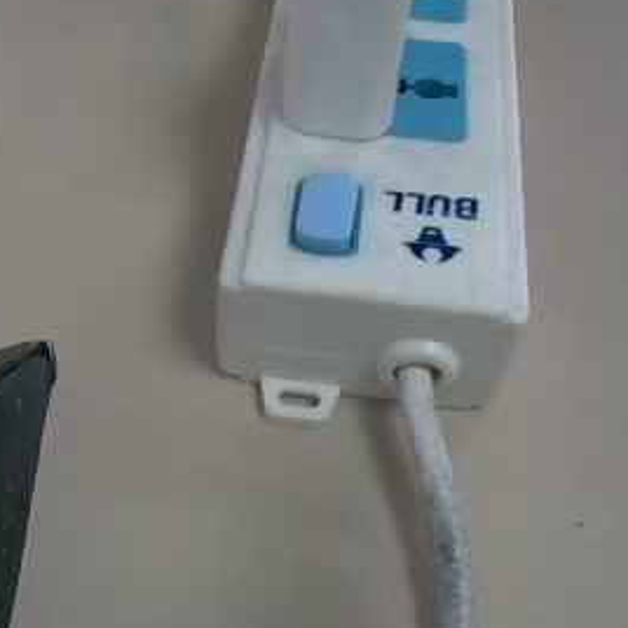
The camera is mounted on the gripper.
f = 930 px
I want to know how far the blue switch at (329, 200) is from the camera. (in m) Maybe 0.173 metres.
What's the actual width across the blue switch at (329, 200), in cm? I'd put it at 1.2 centimetres.
